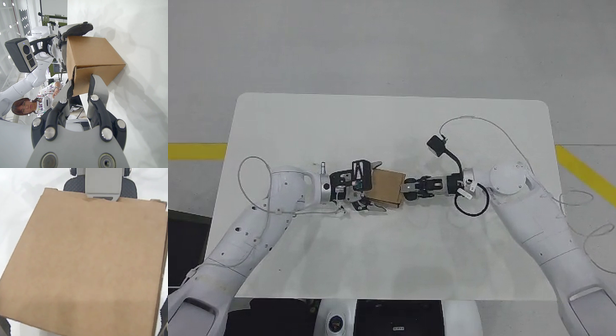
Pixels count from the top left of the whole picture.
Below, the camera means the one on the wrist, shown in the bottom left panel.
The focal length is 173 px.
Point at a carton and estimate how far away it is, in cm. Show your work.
Location: (84, 268)
Edge pixels: (18, 241), (160, 284)
Span in pixels = √((160 − 18)² + (284 − 241)²) = 148 px
Physical span ≈ 8.6 cm
Distance from the camera = focal length × physical span / span in pixels = 173 × 8.6 / 148 = 10.1 cm
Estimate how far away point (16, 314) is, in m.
0.083
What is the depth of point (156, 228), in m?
0.104
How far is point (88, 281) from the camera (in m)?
0.095
